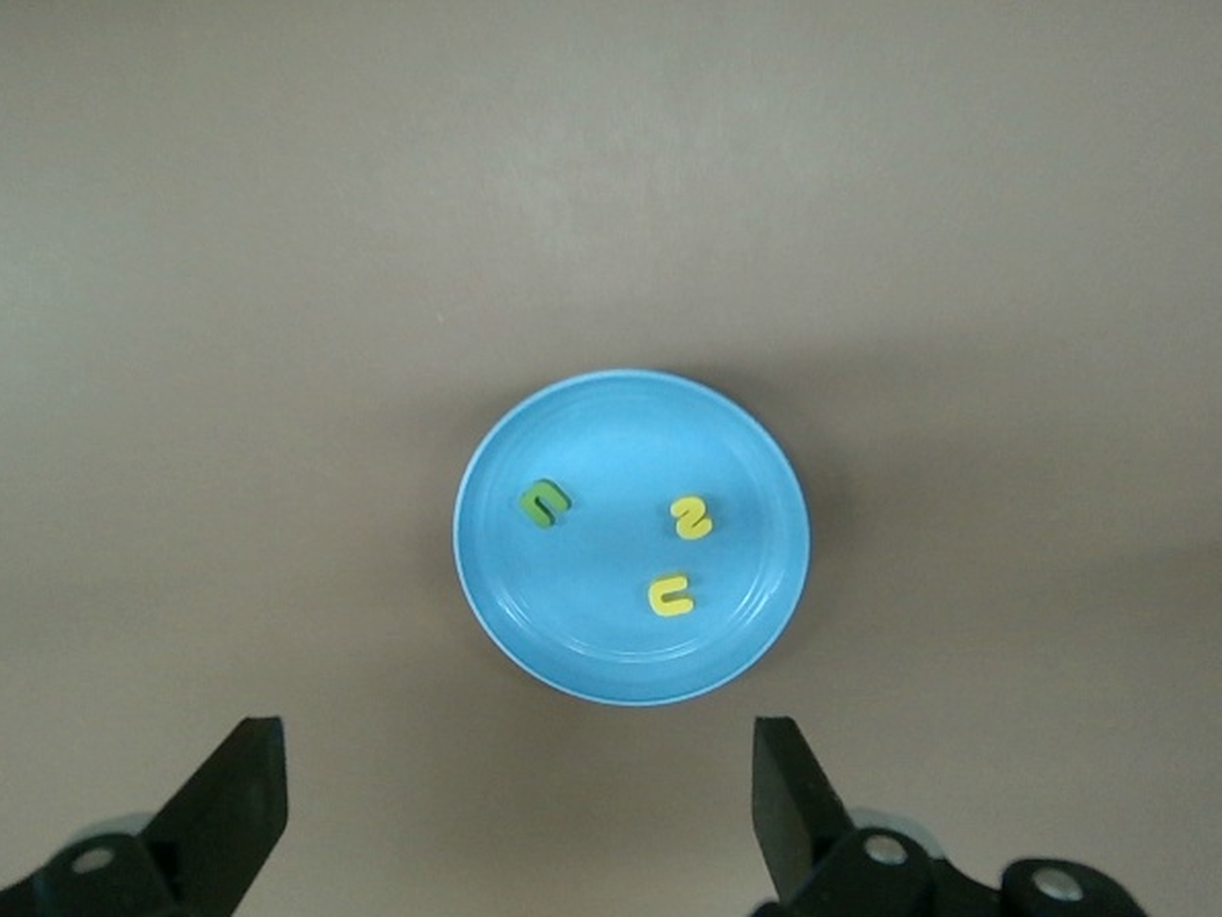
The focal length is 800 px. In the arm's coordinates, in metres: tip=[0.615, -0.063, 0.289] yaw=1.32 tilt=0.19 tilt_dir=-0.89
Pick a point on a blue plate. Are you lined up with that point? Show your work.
Blue plate: pixel (628, 444)
Going straight down, the gripper lands at: (613, 419)
Offset right in the picture ≈ 0.009 m
Offset up in the picture ≈ -0.015 m
Picture right, in the arm's axes = (cos(yaw), sin(yaw)) = (cos(1.32), sin(1.32)) = (0.248, 0.969)
Picture up, in the arm's axes = (-sin(yaw), cos(yaw)) = (-0.969, 0.248)
Move = offset right * picture right + offset up * picture up = 0.009 * (0.248, 0.969) + (-0.015) * (-0.969, 0.248) = (0.017, 0.005) m
Target = tip + move = (0.615, -0.063) + (0.017, 0.005) = (0.632, -0.058) m
Distance to move = sqrt(0.017^2 + 0.005^2) = 0.018 m
Lined up (within 0.02 m)? 0.018 < 0.02, so yes
